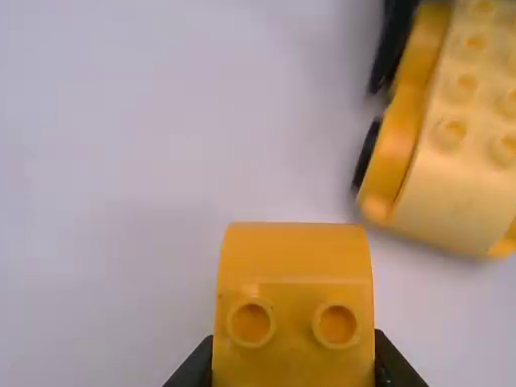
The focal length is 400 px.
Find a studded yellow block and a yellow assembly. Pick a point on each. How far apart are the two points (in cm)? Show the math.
Studded yellow block: at (294, 337), depth ≈ 7.7 cm
Yellow assembly: at (460, 178), depth ≈ 11.4 cm
Gap in the image plane ≈ 5.9 cm
Depth gap = 11.4 - 7.7 = 3.7 cm
Straight-line distance = √(gap in the image plane² + depth gap²) = √(5.9² + 3.7²) = 7.0 cm
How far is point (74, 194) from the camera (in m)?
0.152
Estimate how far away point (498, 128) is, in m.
0.115
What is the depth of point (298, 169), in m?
0.155
